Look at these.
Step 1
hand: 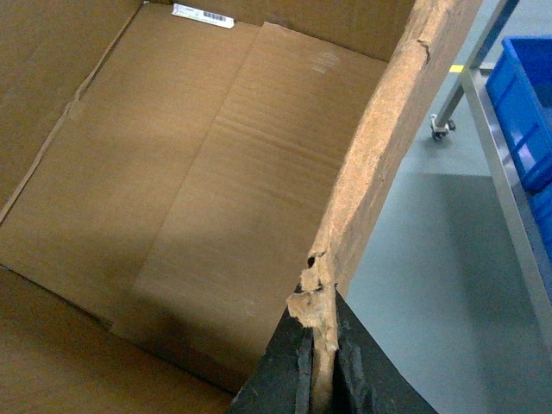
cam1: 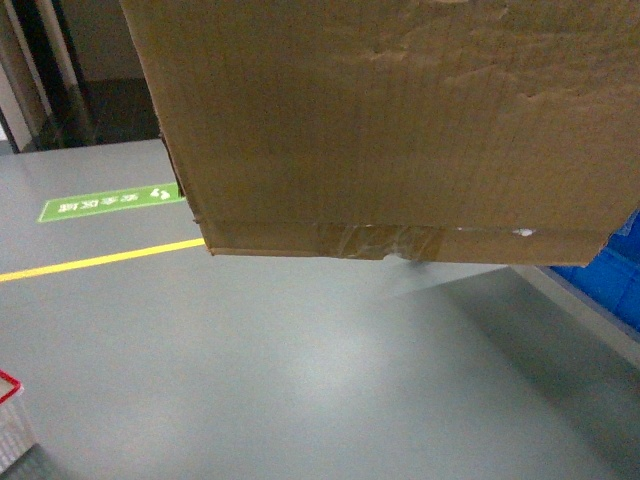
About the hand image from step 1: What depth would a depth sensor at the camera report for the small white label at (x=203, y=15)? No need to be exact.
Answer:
0.35 meters
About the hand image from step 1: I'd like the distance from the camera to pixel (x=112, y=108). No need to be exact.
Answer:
0.32 meters
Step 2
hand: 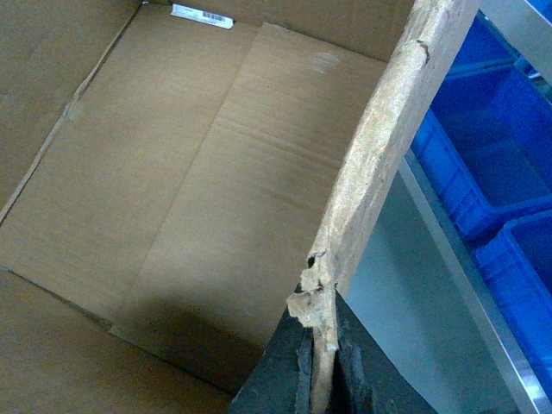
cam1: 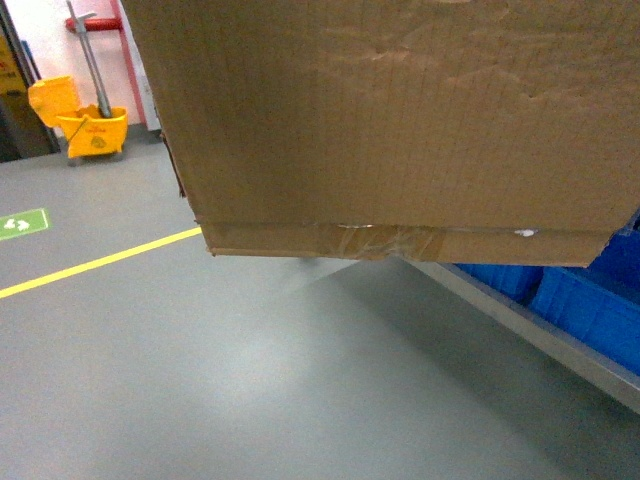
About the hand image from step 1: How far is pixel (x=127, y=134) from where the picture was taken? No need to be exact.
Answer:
0.31 meters
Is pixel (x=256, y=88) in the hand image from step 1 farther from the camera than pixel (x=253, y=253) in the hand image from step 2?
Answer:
Yes
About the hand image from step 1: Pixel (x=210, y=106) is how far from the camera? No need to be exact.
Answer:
0.31 meters
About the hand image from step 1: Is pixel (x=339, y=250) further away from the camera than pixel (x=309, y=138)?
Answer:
No
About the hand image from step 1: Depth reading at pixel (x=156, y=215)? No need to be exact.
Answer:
0.29 meters
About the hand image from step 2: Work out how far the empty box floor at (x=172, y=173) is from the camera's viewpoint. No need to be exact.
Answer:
0.30 meters
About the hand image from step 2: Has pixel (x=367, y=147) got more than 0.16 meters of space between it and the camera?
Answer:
No
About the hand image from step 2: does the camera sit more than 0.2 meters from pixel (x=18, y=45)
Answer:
Yes
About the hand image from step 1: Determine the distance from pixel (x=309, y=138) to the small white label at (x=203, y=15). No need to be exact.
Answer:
0.18 meters
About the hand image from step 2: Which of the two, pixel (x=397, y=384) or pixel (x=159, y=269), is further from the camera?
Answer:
Pixel (x=159, y=269)
